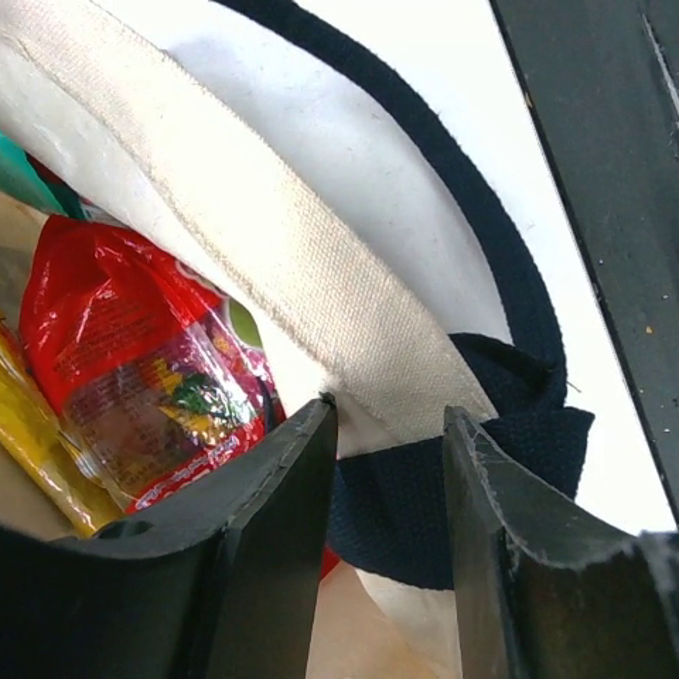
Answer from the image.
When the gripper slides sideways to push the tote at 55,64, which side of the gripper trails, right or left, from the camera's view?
Right.

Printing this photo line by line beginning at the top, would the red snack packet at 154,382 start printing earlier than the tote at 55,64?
No.

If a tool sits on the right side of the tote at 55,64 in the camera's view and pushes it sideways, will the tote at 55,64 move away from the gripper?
Yes.

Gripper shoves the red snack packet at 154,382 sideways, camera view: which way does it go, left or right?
Left.

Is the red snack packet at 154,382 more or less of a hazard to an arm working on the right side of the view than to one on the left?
Less.

